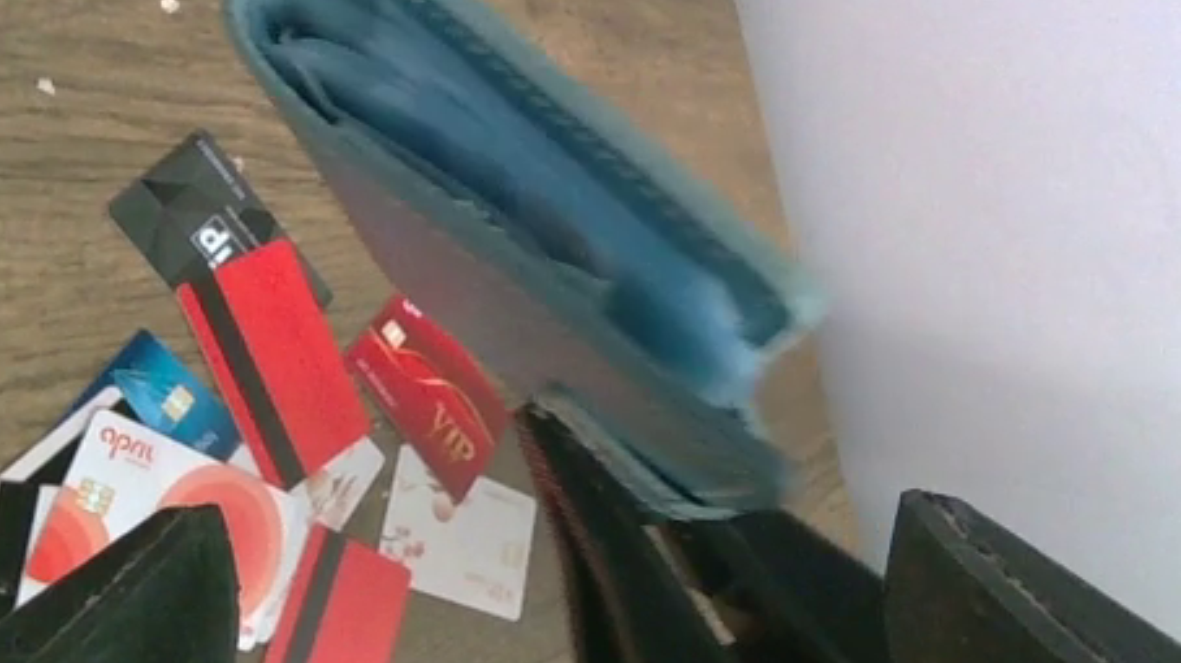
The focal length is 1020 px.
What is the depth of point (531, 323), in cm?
11.6
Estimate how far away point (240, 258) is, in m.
0.385
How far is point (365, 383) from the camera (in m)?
0.416
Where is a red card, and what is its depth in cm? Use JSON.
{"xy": [438, 399], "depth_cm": 44.4}
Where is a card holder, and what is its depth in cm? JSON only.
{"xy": [607, 284], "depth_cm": 10.5}
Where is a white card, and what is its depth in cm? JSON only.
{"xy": [461, 549], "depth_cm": 43.3}
